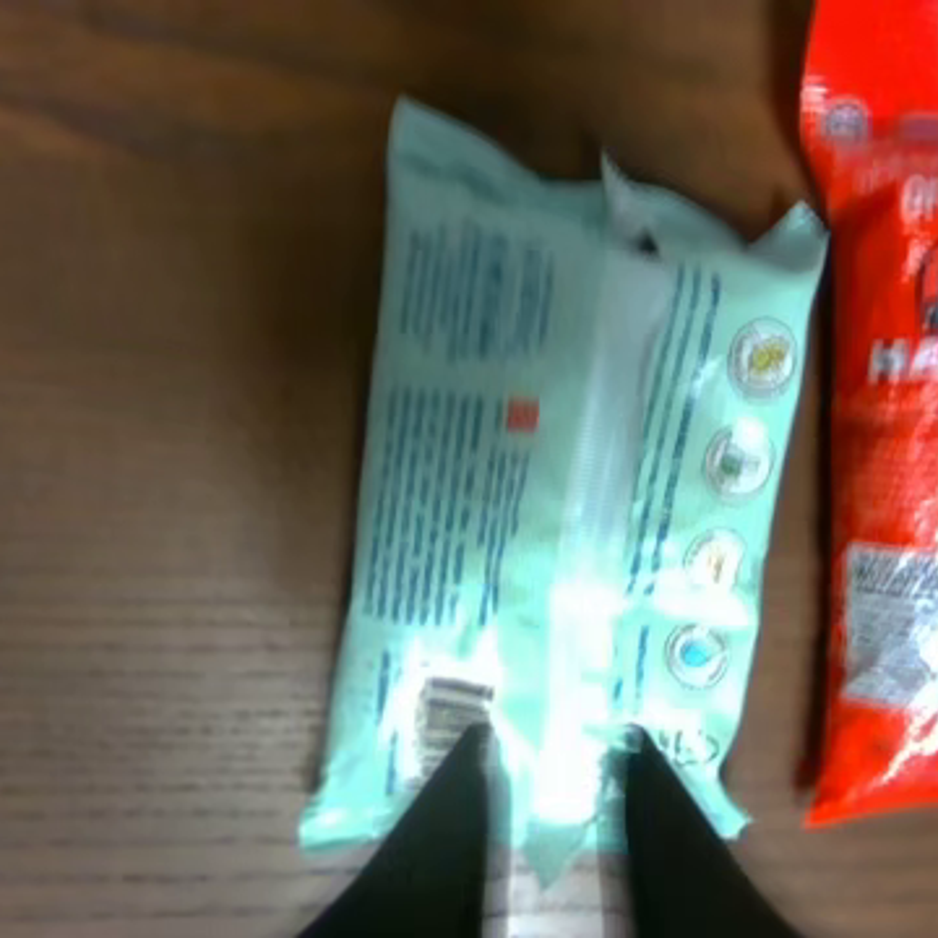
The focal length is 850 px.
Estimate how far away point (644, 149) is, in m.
0.17
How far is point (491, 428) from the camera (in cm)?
14.4
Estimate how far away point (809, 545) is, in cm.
17.8
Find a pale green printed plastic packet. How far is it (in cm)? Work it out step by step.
Location: (595, 329)
Endpoints: (522, 844), (610, 167)
Apparent span = √((610 − 522)² + (844 − 167)²) = 683 px
Physical span ≈ 12.6 cm
Distance from the camera = focal length × physical span / apparent span = 850 × 12.6 / 683 = 15.7 cm
